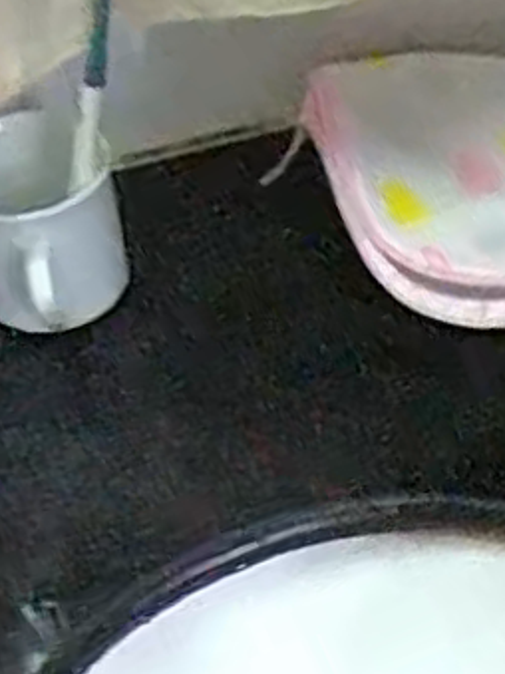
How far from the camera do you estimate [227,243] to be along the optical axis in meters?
0.594

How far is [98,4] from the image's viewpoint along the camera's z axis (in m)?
0.467

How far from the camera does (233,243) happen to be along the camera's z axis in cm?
59.5

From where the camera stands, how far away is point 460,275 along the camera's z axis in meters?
0.528

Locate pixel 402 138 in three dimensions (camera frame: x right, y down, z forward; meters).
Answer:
(0.078, -0.102, 0.586)

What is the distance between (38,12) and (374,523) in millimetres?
245

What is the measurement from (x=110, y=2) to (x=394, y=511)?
0.238 metres

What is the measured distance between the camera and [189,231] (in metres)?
0.594

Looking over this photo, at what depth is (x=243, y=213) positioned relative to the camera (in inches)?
23.48

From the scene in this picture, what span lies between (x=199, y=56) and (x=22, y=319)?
0.176 m

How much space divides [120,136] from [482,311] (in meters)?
0.228

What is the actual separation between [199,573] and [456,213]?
0.219 meters

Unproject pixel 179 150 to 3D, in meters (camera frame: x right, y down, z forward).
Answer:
(-0.041, -0.105, 0.651)

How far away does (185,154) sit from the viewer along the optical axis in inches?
25.79

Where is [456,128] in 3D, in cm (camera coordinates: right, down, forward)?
(10.7, -10.9, 59.4)

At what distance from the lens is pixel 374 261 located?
53.4cm

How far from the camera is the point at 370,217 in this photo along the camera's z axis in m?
0.547
